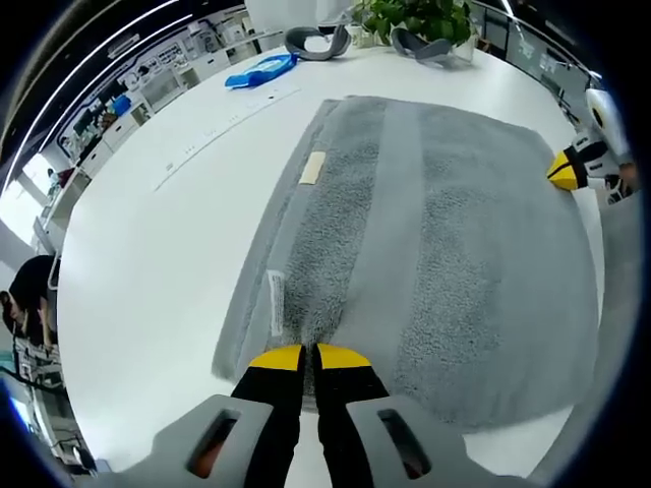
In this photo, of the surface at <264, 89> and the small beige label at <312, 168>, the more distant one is the surface at <264, 89>.
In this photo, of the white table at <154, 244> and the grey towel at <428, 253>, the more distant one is the white table.
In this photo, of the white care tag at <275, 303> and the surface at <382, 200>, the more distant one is the surface at <382, 200>.
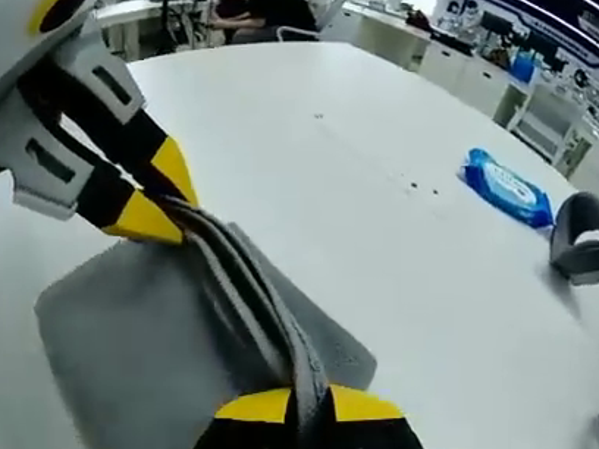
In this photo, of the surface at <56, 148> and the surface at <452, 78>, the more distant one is the surface at <452, 78>.
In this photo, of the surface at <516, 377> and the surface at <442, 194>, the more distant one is the surface at <442, 194>.
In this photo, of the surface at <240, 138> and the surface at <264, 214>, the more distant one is the surface at <240, 138>.
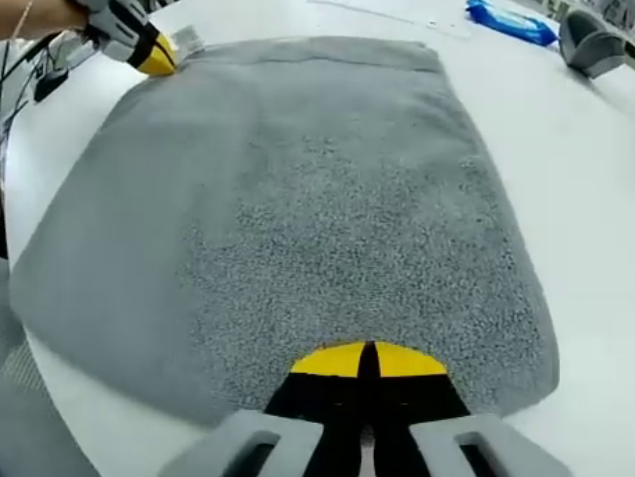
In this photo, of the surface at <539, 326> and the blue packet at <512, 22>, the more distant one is the blue packet at <512, 22>.
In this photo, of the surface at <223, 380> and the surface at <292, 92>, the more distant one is the surface at <292, 92>.
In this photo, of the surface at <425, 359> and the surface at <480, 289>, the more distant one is the surface at <480, 289>.
